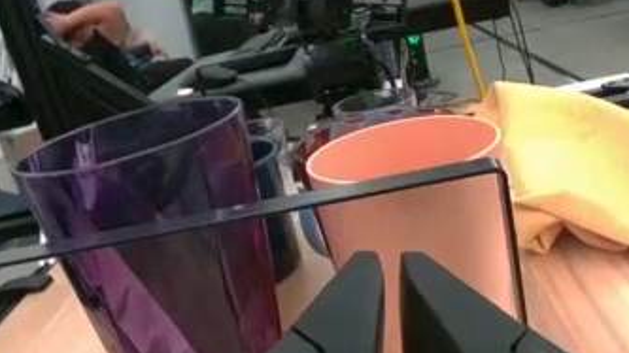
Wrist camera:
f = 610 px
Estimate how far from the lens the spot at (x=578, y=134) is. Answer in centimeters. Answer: 56.6 cm
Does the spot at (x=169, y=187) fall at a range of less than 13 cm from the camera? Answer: no
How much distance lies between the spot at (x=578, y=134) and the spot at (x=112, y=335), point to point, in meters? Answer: 0.485 m
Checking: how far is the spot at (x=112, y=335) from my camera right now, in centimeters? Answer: 21.3 cm
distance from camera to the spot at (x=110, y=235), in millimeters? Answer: 198 mm
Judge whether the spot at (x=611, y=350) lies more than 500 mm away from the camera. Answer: no
